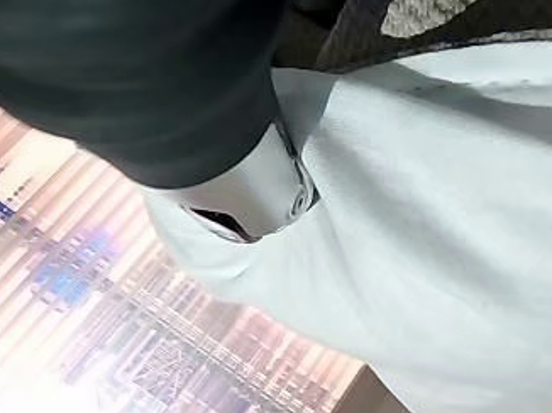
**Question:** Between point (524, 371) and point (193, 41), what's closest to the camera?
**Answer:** point (193, 41)

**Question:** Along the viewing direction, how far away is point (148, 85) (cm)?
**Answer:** 7.4

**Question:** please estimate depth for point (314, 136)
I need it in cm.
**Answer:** 9.8

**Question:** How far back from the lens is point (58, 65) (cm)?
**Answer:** 6.9

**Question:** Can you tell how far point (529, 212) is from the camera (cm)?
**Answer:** 9.7

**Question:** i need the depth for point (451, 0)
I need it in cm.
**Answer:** 8.2

